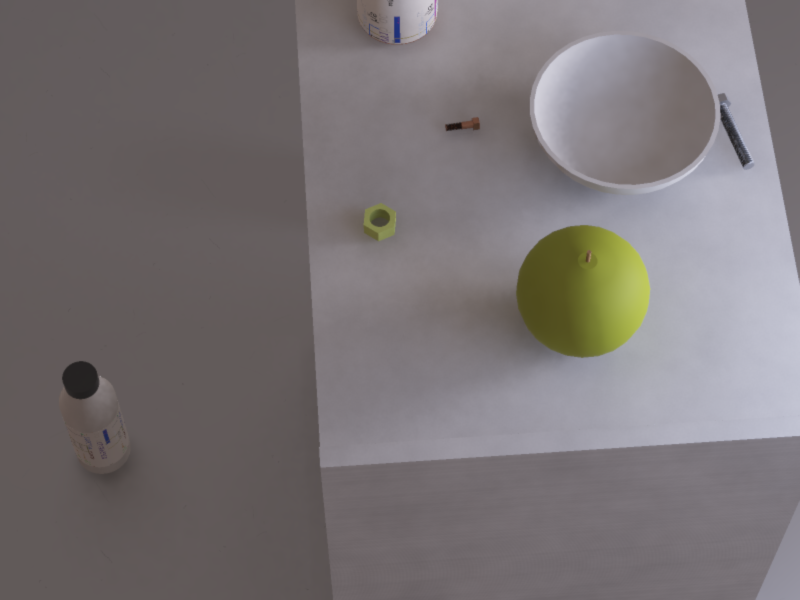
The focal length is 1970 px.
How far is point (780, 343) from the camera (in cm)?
119.5
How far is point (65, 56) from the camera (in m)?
2.018
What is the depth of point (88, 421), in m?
1.701
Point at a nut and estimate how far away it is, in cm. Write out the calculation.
Location: (379, 213)
Opposite edges: (380, 203), (380, 240)
Size in the image = 240 - 203 = 37 px
Physical size ≈ 2.4 cm
Depth = focal length * physical size / size in the image = 1970 * 2.4 / 37 = 127.8 cm
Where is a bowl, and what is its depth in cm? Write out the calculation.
Location: (624, 112)
Opposite edges: (530, 113), (719, 113)
Size in the image = 719 - 530 = 189 px
Physical size ≈ 11.8 cm
Depth = focal length * physical size / size in the image = 1970 * 11.8 / 189 = 123.0 cm
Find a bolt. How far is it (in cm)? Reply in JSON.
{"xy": [734, 133], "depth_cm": 125.7}
